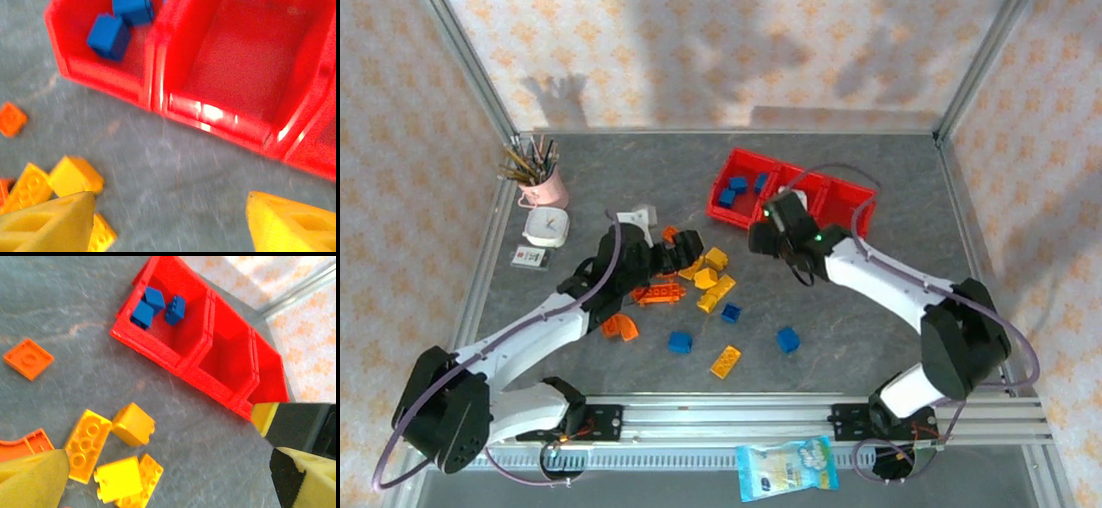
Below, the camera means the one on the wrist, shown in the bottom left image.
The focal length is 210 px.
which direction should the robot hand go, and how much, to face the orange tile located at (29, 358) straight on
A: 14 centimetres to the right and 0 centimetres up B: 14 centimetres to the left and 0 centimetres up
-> B
